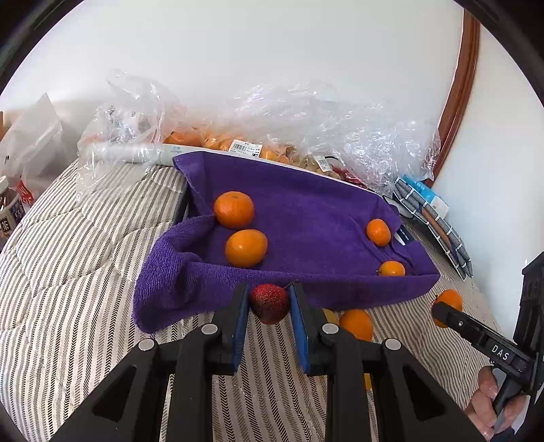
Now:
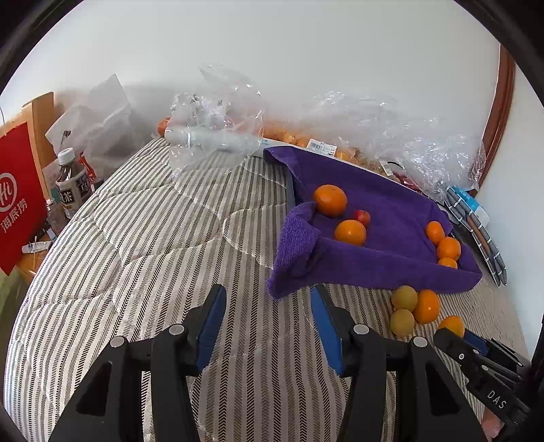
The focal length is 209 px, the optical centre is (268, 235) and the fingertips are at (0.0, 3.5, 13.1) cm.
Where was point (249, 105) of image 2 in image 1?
[156, 113]
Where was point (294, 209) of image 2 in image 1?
[167, 230]
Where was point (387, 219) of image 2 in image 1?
[315, 222]
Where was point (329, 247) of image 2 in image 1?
[200, 274]
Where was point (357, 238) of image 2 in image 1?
[253, 253]
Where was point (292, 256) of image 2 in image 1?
[150, 289]
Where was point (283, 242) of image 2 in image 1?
[142, 273]
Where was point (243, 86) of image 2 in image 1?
[147, 93]
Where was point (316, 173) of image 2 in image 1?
[228, 178]
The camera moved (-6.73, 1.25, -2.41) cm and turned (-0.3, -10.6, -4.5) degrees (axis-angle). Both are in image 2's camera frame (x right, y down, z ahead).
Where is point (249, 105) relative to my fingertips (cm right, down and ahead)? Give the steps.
Match in image 1: (156, 113)
Lens distortion: too large to triangulate
Depth ≈ 24.2 cm
Right of the camera ≈ -2.6 cm
Down from the camera ≈ -17.7 cm
From the fingertips = (right, down, depth) − fingertips = (-2.6, -17.7, 24.2) − (0.0, 3.5, 13.1) = (-2.6, -21.2, 11.1) cm
Between the fingers? no
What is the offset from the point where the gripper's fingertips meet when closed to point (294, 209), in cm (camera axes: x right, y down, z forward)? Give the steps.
Match in image 1: (167, 230)
Lens distortion: too large to triangulate
Depth ≈ 17.4 cm
Right of the camera = (x − centre x) × depth / focal length = (294 − 268) × 17.4 / 209 = 2.2 cm
Down from the camera = (y − centre y) × depth / focal length = (209 − 235) × 17.4 / 209 = -2.2 cm
From the fingertips = (right, down, depth) − fingertips = (2.2, -2.2, 17.4) − (0.0, 3.5, 13.1) = (2.2, -5.7, 4.3) cm
Between the fingers? no
